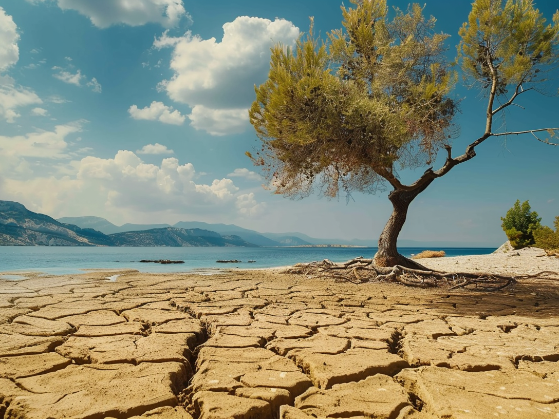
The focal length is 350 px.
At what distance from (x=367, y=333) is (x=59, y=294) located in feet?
13.3

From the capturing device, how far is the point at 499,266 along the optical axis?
1089cm

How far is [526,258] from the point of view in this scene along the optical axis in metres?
13.1

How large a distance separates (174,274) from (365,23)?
277 inches

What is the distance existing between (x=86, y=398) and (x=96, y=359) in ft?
1.93

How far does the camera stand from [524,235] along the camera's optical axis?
64.4 feet

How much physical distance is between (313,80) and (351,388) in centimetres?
585

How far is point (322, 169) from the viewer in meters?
8.35

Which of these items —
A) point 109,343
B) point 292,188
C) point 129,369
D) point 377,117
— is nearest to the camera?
point 129,369

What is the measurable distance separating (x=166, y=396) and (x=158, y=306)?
2.31 metres

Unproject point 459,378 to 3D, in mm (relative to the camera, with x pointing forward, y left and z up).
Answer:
(2096, -1034, -978)

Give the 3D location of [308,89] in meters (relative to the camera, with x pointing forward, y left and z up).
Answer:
(6.73, -0.53, 2.28)

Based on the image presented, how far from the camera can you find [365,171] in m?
8.63

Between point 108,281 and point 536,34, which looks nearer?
point 108,281

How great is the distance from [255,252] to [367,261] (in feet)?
131

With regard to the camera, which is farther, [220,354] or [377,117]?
[377,117]

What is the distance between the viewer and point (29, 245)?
59.6 m

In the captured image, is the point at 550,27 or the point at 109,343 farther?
the point at 550,27

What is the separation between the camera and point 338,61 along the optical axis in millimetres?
8376

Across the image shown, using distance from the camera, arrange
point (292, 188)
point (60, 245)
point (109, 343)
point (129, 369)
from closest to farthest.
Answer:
point (129, 369)
point (109, 343)
point (292, 188)
point (60, 245)

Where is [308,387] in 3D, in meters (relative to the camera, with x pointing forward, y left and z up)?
(1.97, -0.15, -1.00)

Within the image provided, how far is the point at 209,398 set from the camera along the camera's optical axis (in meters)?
1.77

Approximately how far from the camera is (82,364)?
2.22 m
